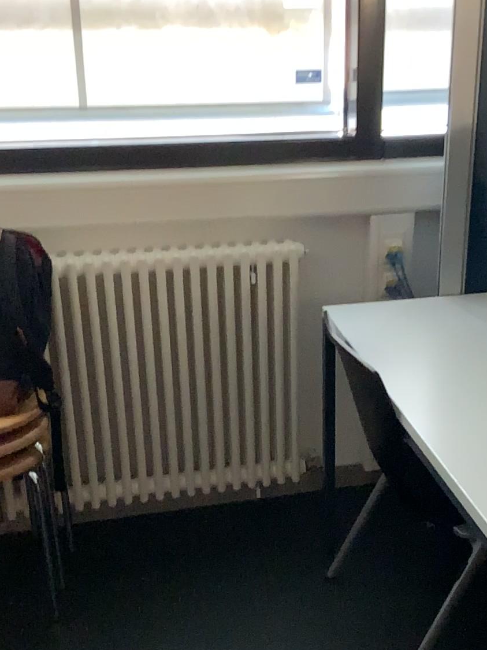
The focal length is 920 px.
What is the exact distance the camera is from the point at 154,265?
252 centimetres

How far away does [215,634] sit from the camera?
7.61 feet

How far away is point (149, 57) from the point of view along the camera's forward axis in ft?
8.62

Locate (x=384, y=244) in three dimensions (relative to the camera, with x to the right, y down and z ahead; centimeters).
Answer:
(40, -23, 264)

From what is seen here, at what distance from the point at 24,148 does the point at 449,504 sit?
1558 mm

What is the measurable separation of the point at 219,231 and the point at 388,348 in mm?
694

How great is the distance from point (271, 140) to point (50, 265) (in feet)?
2.43

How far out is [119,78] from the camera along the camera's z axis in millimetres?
2627

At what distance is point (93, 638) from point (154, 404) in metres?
0.67

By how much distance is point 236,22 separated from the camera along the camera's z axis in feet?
8.61

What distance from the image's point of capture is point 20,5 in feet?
8.26

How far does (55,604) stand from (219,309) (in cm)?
90

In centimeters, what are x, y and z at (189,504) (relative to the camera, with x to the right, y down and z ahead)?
(-16, 54, 282)

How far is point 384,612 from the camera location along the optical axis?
93.4 inches

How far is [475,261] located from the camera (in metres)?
2.44

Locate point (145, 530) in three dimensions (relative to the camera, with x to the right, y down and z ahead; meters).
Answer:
(-0.29, 0.61, 2.75)

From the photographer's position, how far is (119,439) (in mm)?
2690
